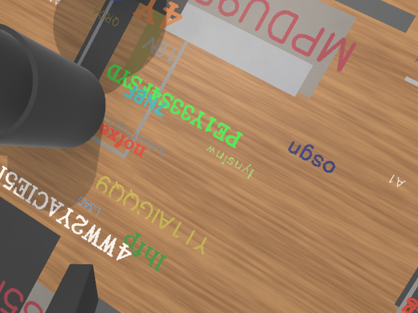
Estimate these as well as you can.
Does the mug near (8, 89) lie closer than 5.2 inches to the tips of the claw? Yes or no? no
